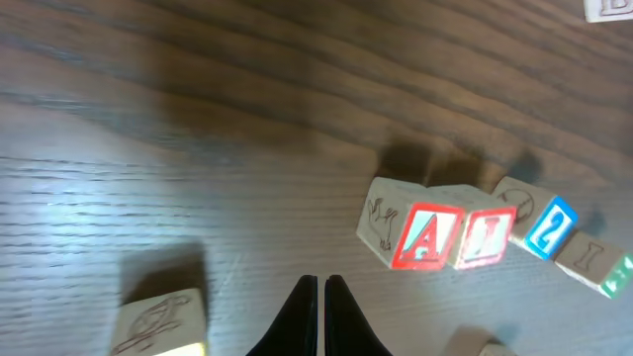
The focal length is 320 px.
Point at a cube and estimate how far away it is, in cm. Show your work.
Location: (546, 221)
Opposite edges: (514, 242), (544, 190)
Size in the image = √((544 - 514)² + (242 - 190)²) = 60 px
Physical size ≈ 3.1 cm
Distance = focal length × physical size / size in the image = 320 × 3.1 / 60 = 16.5 cm
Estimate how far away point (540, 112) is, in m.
0.176
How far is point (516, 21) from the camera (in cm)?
15.0
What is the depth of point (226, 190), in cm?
12.4
